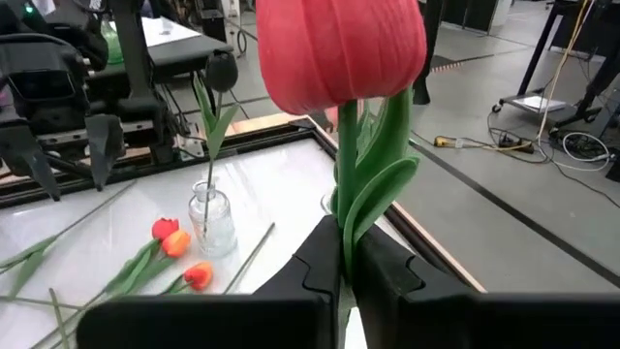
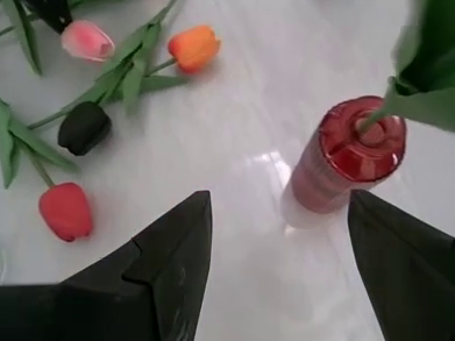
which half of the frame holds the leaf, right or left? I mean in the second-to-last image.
left
